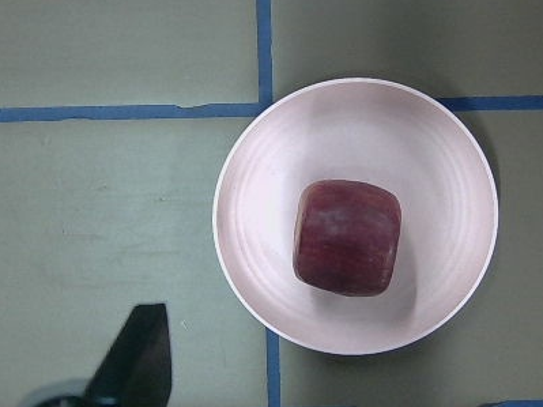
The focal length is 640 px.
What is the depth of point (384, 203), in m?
0.40
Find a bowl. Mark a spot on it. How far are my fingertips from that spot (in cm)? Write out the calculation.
Where the fingertips would meet: pixel (358, 319), depth ≈ 15.9 cm
Bowl: pixel (379, 132), depth ≈ 44.5 cm
Ahead = object depth - fingertip depth = 44.5 - 15.9 = 28.6 cm
Right of the fingertips ≈ 3.5 cm
Down from the fingertips ≈ -6.1 cm
Distance = sqrt(ahead^2 + right^2 + down^2) = sqrt(28.6^2 + 3.5^2 + (-6.1)^2) = 29.5 cm
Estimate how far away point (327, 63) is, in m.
0.44
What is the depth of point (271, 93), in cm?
44.4
